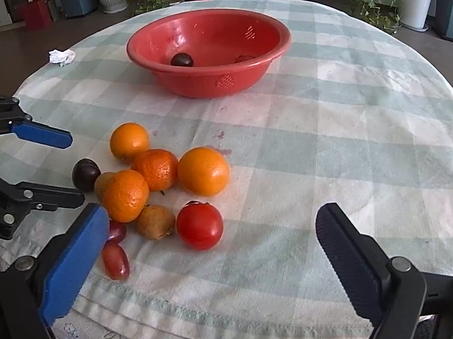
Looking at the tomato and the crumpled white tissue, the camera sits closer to the tomato.
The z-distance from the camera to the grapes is 16.4 cm.
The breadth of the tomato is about 3.4 cm.
